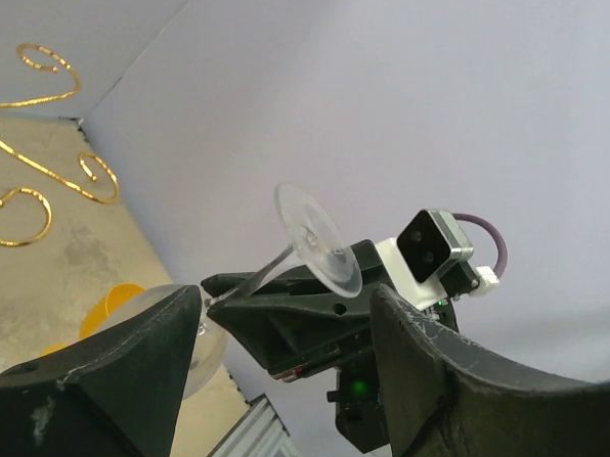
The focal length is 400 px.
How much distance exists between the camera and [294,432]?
2.709ft

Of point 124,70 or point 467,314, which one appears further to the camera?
point 124,70

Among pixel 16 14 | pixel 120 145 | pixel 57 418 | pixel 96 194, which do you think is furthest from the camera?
pixel 120 145

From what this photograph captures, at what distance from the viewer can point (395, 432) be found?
0.355 feet

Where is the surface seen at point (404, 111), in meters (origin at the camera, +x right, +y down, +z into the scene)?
(0.172, -0.202, 0.685)

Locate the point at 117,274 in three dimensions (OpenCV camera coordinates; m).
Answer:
(-0.342, 0.084, 0.722)

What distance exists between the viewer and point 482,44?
63.3cm

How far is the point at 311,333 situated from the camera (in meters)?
0.259

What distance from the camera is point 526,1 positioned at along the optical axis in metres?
0.604

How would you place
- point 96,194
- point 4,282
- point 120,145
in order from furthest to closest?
point 120,145, point 96,194, point 4,282

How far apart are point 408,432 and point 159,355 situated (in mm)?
66

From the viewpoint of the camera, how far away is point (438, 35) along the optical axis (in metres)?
0.651

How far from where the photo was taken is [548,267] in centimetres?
65.1

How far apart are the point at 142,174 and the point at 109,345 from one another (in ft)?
2.835

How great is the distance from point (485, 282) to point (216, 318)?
18.0cm

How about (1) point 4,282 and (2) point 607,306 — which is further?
(2) point 607,306

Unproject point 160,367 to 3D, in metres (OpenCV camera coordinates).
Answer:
(-0.038, 0.037, 0.104)

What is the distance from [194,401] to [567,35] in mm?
850

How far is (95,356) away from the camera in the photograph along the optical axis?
0.080m

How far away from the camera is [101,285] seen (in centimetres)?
68.3

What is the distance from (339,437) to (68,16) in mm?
919

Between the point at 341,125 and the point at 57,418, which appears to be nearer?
the point at 57,418

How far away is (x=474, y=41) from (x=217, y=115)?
1.593 ft
